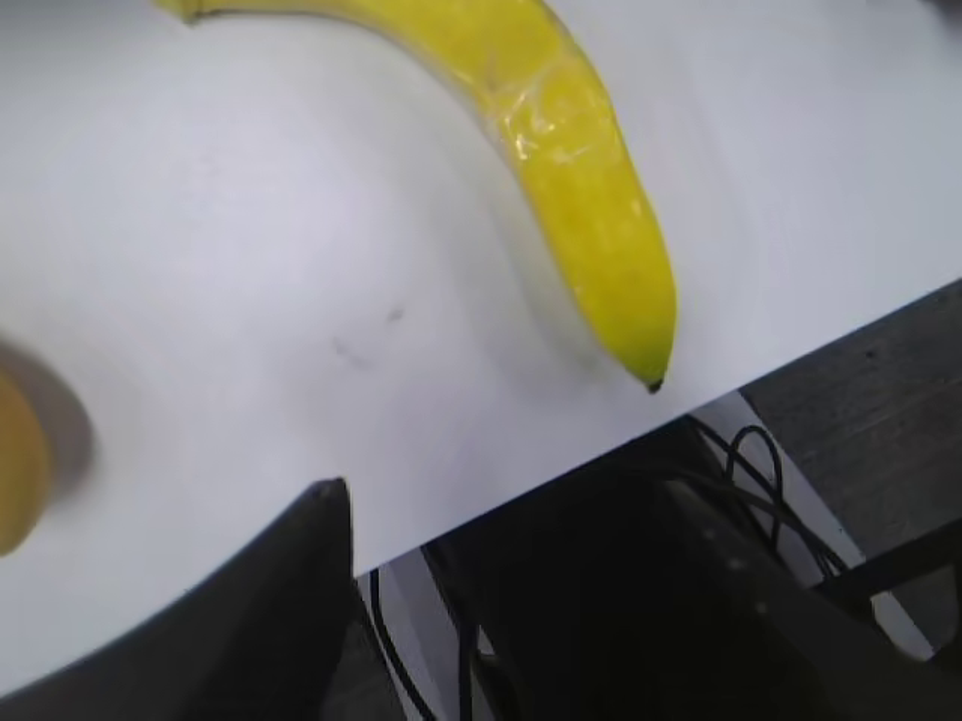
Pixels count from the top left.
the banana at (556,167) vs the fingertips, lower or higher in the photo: higher
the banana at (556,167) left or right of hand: right
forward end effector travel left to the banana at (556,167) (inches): 4.0
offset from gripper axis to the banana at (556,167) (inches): right by 0.7, up by 1.8
